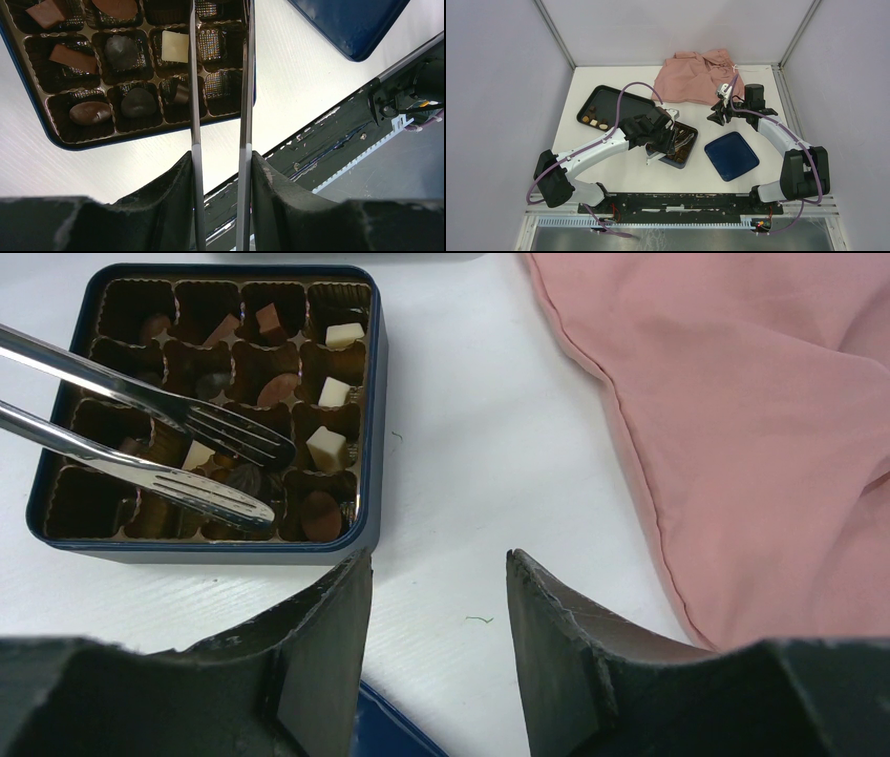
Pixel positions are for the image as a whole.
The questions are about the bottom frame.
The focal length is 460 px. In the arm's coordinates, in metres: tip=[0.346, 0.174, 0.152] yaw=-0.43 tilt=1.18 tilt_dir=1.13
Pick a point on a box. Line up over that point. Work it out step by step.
Box: at (373, 411)
Going straight down, the gripper lands at: (432, 600)
Error right in the image ≈ -0.036 m
Error up in the image ≈ 0.102 m
Image right, in the arm's axes = (cos(yaw), sin(yaw)) = (cos(-0.43), sin(-0.43)) = (0.909, -0.417)
Image up, in the arm's axes = (-sin(yaw), cos(yaw)) = (0.417, 0.909)
Move = error right · image right + error up · image up = -0.036 · (0.909, -0.417) + 0.102 · (0.417, 0.909) = (0.010, 0.108) m
New position = tip + move = (0.346, 0.174) + (0.010, 0.108) = (0.356, 0.282) m
Length of the move = √(0.010² + 0.108²) = 0.108 m
Lined up already (within 0.02 m)? 0.108 ≥ 0.02, so no
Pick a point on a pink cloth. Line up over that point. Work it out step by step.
Pink cloth: at (757, 411)
Going straight down, the gripper lands at: (432, 600)
Error right in the image ≈ 0.210 m
Error up in the image ≈ 0.117 m
Image right, in the arm's axes = (cos(yaw), sin(yaw)) = (cos(-0.43), sin(-0.43)) = (0.909, -0.417)
Image up, in the arm's axes = (-sin(yaw), cos(yaw)) = (0.417, 0.909)
Move = error right · image right + error up · image up = 0.210 · (0.909, -0.417) + 0.117 · (0.417, 0.909) = (0.240, 0.019) m
New position = tip + move = (0.346, 0.174) + (0.240, 0.019) = (0.586, 0.193) m
Length of the move = √(0.240² + 0.019²) = 0.241 m
Lined up already (within 0.02 m)? 0.241 ≥ 0.02, so no
